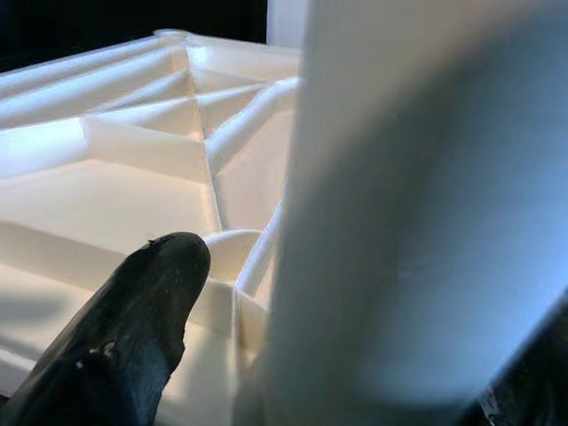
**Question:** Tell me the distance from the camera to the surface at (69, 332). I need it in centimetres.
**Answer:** 6.0

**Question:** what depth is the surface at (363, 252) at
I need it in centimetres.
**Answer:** 5.4

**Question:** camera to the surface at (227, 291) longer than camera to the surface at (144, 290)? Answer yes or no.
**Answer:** Yes

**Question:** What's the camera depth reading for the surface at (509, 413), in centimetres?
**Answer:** 6.0

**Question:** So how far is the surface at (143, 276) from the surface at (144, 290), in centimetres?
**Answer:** 0.3

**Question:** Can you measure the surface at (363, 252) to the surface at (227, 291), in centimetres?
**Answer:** 6.8

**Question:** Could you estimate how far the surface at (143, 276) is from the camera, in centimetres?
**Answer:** 7.0

